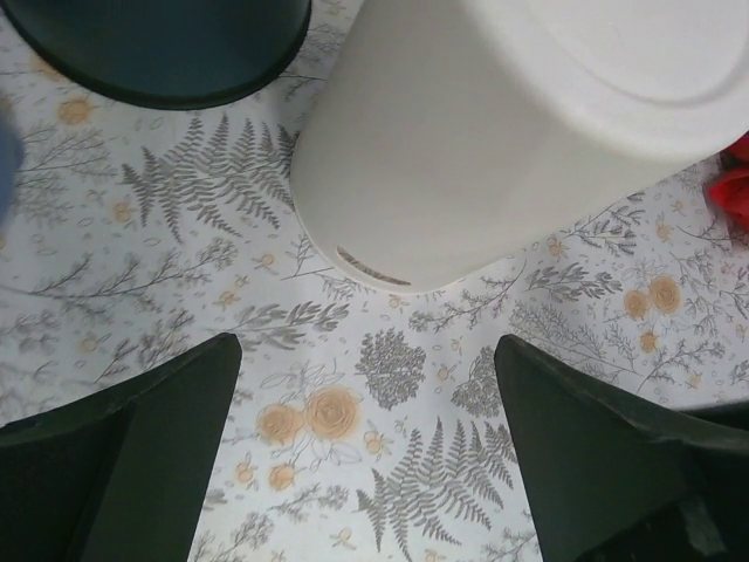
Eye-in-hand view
What's the distance between the gripper's fingertips and the white container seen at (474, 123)? A rough figure will do. Answer: ~9 cm
